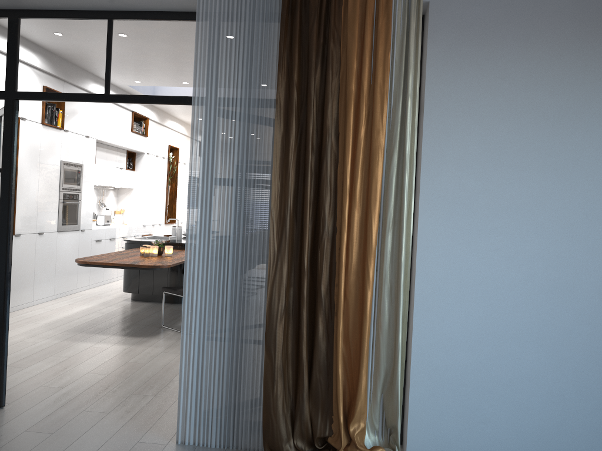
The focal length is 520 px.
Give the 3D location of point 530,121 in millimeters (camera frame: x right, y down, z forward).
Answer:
(1318, -521, 2992)

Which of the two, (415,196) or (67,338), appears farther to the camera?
(67,338)

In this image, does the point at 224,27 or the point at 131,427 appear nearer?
the point at 224,27

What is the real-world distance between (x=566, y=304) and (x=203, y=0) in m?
2.78

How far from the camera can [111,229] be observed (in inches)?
353

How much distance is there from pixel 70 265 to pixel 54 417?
15.4ft

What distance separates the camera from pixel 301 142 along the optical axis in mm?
3012

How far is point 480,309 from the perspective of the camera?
3.02m

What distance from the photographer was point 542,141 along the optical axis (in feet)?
9.79

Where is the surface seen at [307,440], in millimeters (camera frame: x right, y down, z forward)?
(35, 1296, 2955)

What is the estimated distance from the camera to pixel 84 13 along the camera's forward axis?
11.4 feet

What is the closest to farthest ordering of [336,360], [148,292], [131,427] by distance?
1. [336,360]
2. [131,427]
3. [148,292]

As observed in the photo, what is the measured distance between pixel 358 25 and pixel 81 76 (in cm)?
187

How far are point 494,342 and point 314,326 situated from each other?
1.05 metres

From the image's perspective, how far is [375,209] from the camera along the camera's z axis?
2.95m

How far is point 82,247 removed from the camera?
26.3 feet

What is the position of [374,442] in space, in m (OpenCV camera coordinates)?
(0.42, 1.33, 3.01)

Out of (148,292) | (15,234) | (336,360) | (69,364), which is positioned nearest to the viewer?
(336,360)

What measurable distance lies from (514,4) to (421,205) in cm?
127

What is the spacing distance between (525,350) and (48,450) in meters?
2.80

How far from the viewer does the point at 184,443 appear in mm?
3155

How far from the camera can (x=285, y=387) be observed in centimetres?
294

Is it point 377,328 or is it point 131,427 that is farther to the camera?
point 131,427
